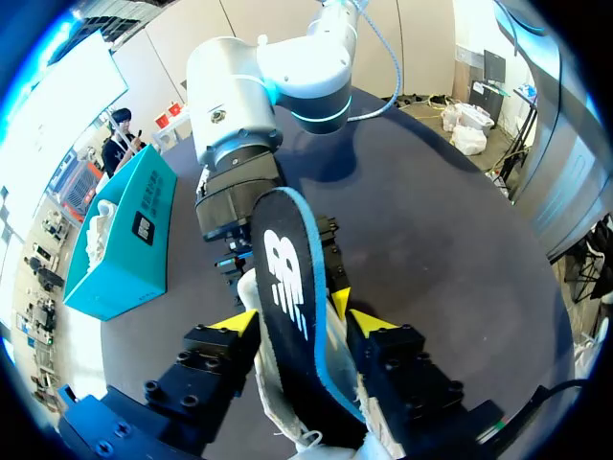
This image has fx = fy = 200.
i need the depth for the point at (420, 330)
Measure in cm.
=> Approximately 19 centimeters.
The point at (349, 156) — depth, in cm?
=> It's roughly 36 centimeters from the lens.
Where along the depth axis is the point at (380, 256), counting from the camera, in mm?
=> 247 millimeters or so.
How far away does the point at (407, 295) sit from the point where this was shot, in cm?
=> 21 centimeters or so.
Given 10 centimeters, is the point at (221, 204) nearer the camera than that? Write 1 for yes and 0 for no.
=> 0
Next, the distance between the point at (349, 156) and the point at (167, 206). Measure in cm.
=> 42 centimeters or so.
